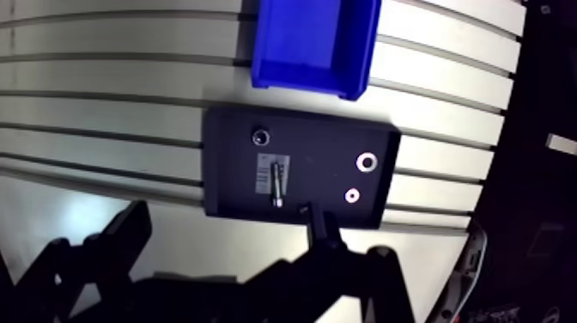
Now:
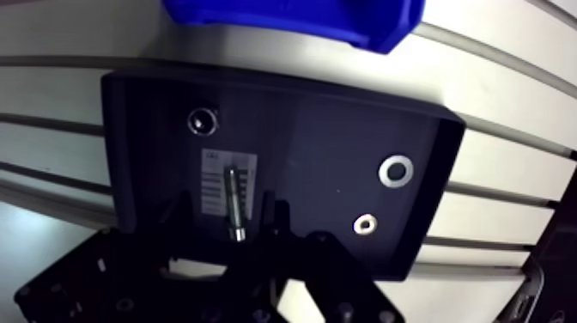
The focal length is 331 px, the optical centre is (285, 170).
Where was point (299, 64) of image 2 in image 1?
[311, 105]
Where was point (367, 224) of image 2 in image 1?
[353, 195]
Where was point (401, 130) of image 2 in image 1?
[368, 138]
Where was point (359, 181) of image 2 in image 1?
[346, 169]
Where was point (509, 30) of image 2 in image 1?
[430, 76]
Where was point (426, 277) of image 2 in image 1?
[395, 230]
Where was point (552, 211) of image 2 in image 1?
[481, 187]
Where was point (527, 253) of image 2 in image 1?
[469, 218]
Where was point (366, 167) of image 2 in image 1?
[349, 160]
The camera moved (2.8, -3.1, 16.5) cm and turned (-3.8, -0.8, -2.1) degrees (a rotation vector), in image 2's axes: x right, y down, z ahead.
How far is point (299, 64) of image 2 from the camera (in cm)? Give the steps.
Same point in image 1: (311, 105)
Lens distortion: small
Without the rotation = (311, 105) rotated by (3.8, 0.8, 2.1) degrees = (319, 83)
Disparity in x = 319 − 299 = 20 px
Pixels from centre = 319 − 285 = 34 px
Depth = (focal length × move right − pixels from centre × move ahead) / disparity = (331 × 2.8 − 34 × 16.5) / 20 = (926.8 − 561) / 20 = 365.8 / 20 = 18.3 cm
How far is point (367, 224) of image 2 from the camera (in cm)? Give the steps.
Same point in image 1: (353, 195)
Lens distortion: small
Without the rotation = (353, 195) rotated by (3.8, 0.8, 2.1) degrees = (357, 176)
Disparity in y = 176 − 224 = -48 px
Pixels from centre = 176 − 170 = 6 px
Depth = (focal length × move down − pixels from centre × move ahead) / disparity = (331 × (-3.1) − 6 × 16.5) / (-48) = (-1026.1 − 99) / (-48) = -1125.1 / (-48) = 23.4 cm
